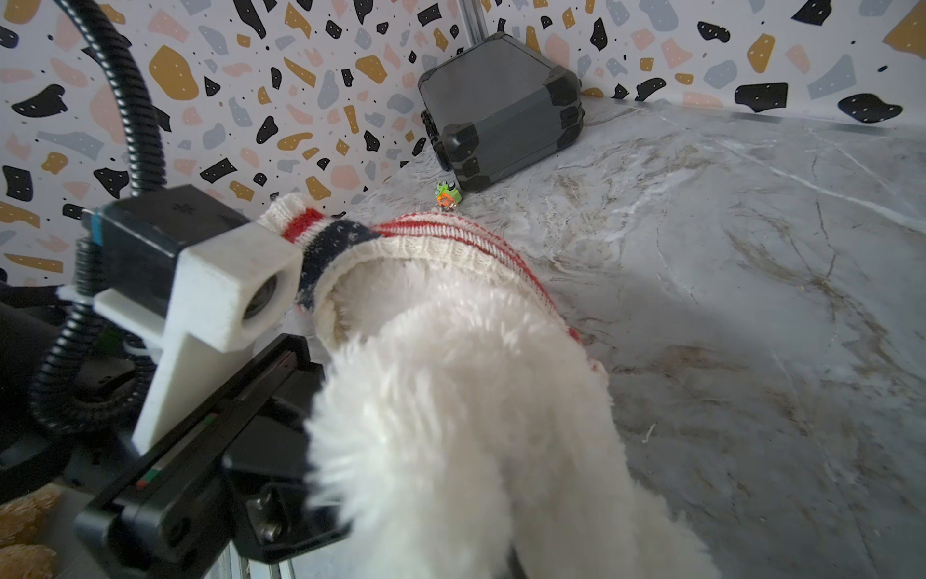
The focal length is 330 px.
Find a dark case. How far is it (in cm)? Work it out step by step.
Pixel: (503, 115)
Endpoints: (430, 140), (569, 70)
Size in the image = √((569 − 430)² + (140 − 70)²) = 156 px
Real size ≈ 23.9 cm
Distance = focal length × real size / size in the image = 330 × 23.9 / 156 = 50.6 cm
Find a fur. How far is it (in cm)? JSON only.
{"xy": [468, 449], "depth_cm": 7.6}
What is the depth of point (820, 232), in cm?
30.6
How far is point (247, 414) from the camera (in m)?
0.138
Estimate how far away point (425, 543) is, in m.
0.063
